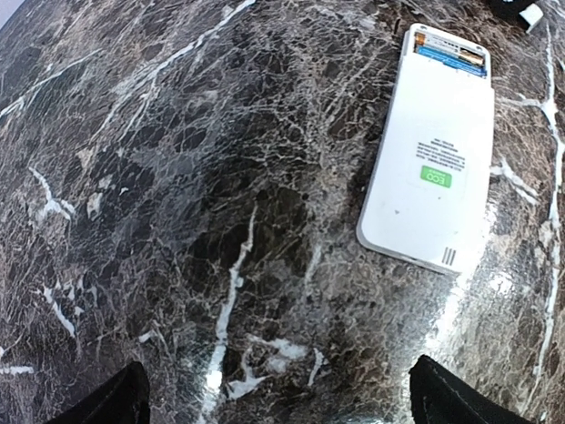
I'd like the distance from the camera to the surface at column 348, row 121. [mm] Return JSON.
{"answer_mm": 155}
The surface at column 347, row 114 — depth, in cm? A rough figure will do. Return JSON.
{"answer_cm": 16}
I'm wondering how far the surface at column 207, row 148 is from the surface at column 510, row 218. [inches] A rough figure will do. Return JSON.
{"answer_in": 6}
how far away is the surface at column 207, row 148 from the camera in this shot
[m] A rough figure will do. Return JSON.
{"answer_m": 0.16}
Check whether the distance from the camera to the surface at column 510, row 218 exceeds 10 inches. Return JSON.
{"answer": false}
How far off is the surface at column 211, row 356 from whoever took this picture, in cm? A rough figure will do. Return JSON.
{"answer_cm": 14}
